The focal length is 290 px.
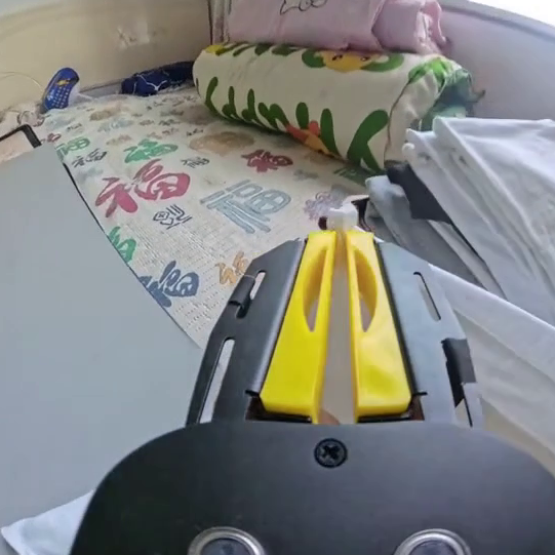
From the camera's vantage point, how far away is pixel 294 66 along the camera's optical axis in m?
0.99

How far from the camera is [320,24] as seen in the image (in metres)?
0.90

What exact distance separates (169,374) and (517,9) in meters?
2.30

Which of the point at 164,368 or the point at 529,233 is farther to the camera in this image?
the point at 164,368

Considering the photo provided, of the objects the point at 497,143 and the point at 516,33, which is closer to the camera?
the point at 497,143

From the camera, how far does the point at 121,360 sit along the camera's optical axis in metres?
0.47

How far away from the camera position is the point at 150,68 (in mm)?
2178

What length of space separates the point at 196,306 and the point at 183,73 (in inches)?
95.51

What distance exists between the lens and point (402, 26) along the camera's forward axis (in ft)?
2.39

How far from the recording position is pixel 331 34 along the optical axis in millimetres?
899

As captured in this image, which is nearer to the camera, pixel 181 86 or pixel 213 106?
pixel 213 106

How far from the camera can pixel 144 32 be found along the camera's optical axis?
195.4cm

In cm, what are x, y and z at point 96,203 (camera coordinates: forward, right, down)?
(82.8, -59.3, -20.8)

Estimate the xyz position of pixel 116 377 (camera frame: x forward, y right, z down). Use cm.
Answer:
(45.2, -27.8, 17.5)

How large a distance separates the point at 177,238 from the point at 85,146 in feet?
3.28

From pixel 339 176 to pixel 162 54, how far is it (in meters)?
2.53

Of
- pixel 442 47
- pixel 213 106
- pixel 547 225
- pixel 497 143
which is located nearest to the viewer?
pixel 547 225

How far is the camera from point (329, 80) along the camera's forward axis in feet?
2.93

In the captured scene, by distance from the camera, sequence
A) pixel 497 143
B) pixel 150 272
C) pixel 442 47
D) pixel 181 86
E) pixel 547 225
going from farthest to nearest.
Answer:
pixel 181 86 → pixel 442 47 → pixel 150 272 → pixel 497 143 → pixel 547 225

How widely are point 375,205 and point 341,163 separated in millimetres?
604

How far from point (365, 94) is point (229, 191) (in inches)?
22.51

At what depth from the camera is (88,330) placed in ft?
1.67

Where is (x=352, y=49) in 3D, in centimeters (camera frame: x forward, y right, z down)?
(90.1, 27.0, -92.3)
